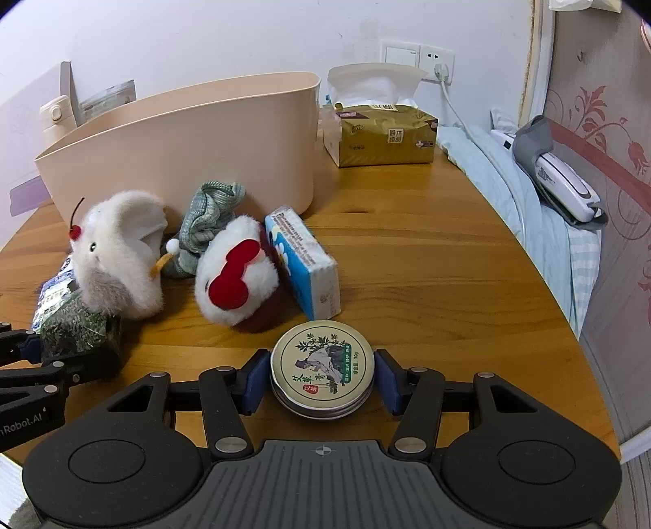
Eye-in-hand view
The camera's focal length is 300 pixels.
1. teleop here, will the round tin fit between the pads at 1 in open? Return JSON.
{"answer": false}
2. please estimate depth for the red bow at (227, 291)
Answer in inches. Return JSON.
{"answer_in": 5.8}
